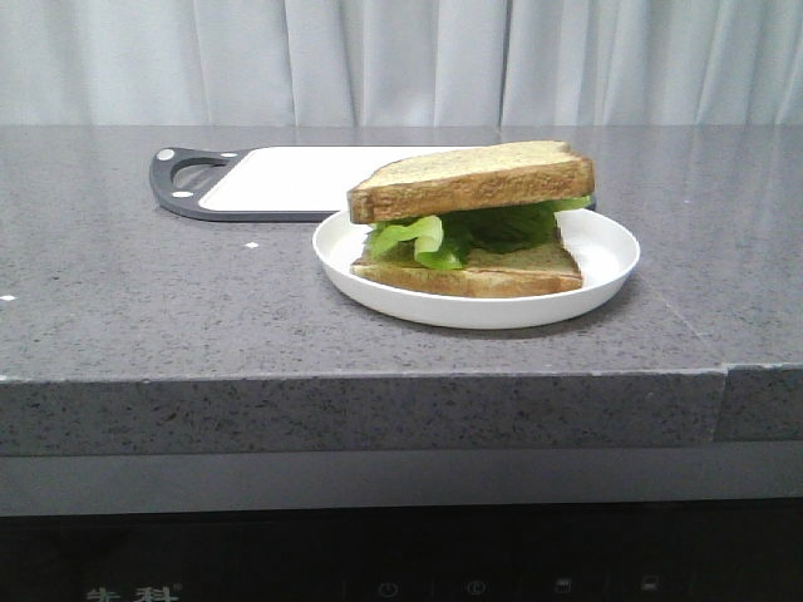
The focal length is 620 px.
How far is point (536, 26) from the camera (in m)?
0.81
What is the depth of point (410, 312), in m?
0.29
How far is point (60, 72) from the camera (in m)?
0.82
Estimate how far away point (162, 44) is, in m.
0.82
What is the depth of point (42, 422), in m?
0.27
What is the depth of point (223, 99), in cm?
82.7
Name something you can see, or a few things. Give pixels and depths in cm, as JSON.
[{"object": "green lettuce leaf", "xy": [535, 228], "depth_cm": 34.0}, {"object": "white round plate", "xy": [602, 246], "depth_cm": 37.6}, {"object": "grey curtain", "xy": [64, 63], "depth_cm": 81.6}]
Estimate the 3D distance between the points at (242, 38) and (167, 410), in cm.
66.6
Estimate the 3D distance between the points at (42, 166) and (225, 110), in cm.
27.4
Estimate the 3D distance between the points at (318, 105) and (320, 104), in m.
0.004
